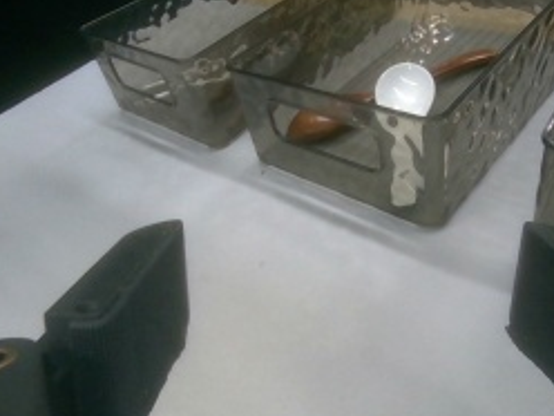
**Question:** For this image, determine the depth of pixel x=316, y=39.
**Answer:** 36.3 centimeters

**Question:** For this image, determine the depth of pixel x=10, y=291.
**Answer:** 32.0 centimeters

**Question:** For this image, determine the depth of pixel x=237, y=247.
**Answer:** 30.0 centimeters

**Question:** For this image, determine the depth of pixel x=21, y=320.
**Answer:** 29.7 centimeters

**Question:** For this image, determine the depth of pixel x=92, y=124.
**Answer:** 46.0 centimeters

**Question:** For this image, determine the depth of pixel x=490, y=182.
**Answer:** 28.9 centimeters

